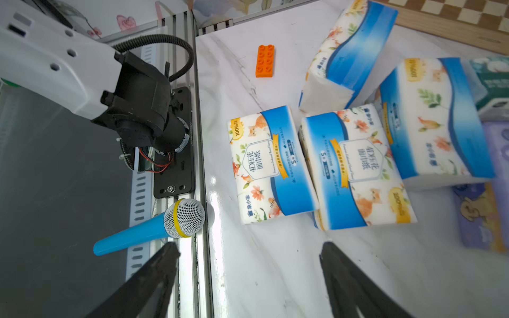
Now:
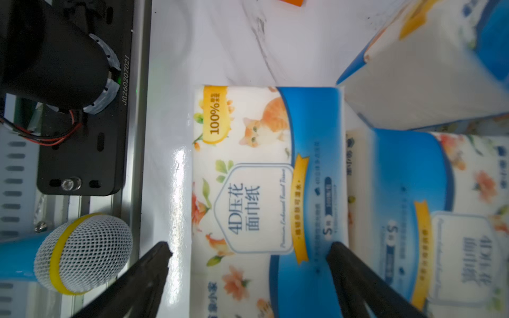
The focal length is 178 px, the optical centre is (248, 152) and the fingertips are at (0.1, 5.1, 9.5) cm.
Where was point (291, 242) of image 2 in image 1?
[278, 170]
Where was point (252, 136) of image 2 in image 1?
[253, 132]
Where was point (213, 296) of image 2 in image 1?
[248, 201]
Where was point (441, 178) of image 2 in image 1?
[339, 127]
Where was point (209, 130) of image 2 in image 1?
[235, 134]
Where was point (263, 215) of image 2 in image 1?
[263, 161]
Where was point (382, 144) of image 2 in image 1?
[310, 121]
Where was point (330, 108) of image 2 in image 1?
[283, 113]
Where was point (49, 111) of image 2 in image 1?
[158, 155]
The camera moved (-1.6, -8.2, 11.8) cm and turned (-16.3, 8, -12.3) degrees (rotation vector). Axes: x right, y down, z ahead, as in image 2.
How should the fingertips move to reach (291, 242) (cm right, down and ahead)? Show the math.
Same point in image 1: (278, 170)
Lens distortion: small
Corrected for the turn = (278, 170) rotated by (16.3, -8, 12.3) degrees = (254, 123)
Disparity in y = 123 - 242 = -119 px
Pixels from centre = 123 - 152 = -29 px
Depth = (focal length · move down - pixels from centre · move ahead) / disparity = (178 · (-8.2) - (-29) · 11.8) / (-119) = (-1459.6 - (-342.2)) / (-119) = -1117.4 / (-119) = 9.4 cm
Right of the camera ≈ 2.3 cm
Down from the camera ≈ 4.5 cm
From the fingertips = (right, down, depth) - fingertips = (2.3, 4.5, 9.4) - (0.1, 5.1, 9.5) = (2.2, -0.6, -0.1) cm
Would the fingertips close on that exact spot? maybe
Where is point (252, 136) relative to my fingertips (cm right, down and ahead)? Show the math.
Same point in image 1: (253, 132)
Lens distortion: small
Corrected for the turn = (253, 132) rotated by (16.3, -8, 12.3) degrees = (238, 77)
Disparity in y = 77 - 136 = -59 px
Pixels from centre = 77 - 152 = -75 px
Depth = (focal length · move down - pixels from centre · move ahead) / disparity = (178 · (-8.2) - (-75) · 11.8) / (-59) = (-1459.6 - (-885)) / (-59) = -574.6 / (-59) = 9.7 cm
Right of the camera = (x - centre x) · depth / focal length = (252 - 248) · 9.7 / 178 = 0.2 cm
Down from the camera = (y - centre y) · depth / focal length = (136 - 152) · 9.7 / 178 = -0.9 cm
From the fingertips = (right, down, depth) - fingertips = (0.2, -0.9, 9.7) - (0.1, 5.1, 9.5) = (0.1, -6.0, 0.2) cm
Would the fingertips close on that exact spot? no
